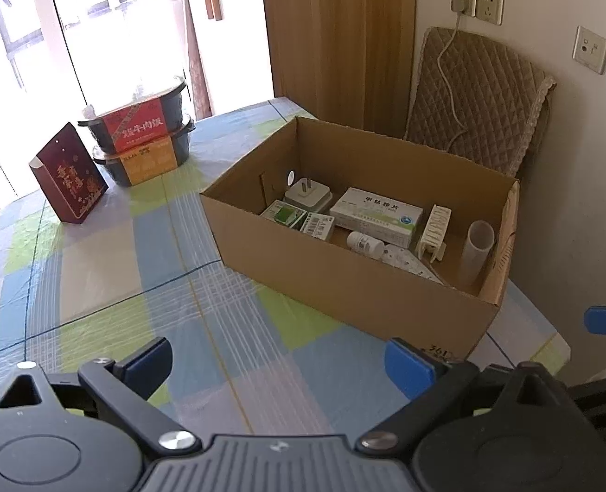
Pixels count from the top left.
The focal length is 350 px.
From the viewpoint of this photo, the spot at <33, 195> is 25.1in away.
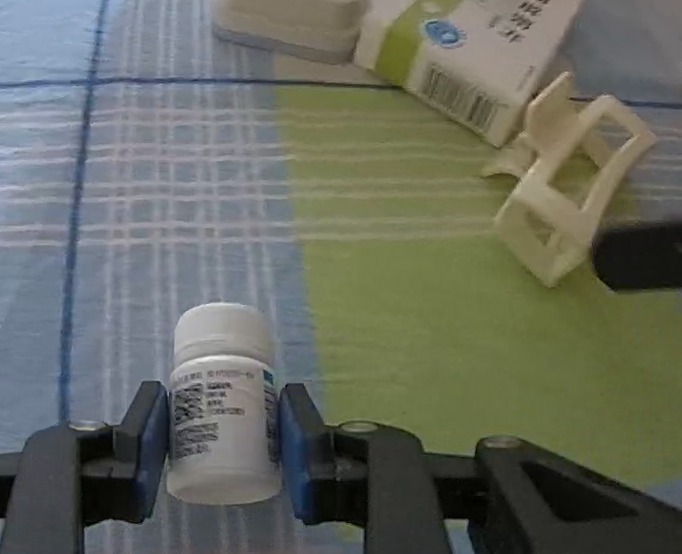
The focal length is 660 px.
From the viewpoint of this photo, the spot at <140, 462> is 4.2in away.
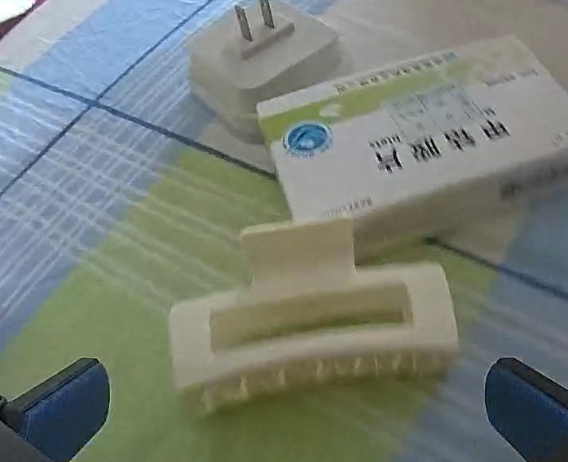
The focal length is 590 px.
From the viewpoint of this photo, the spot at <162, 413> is 7.4in away.
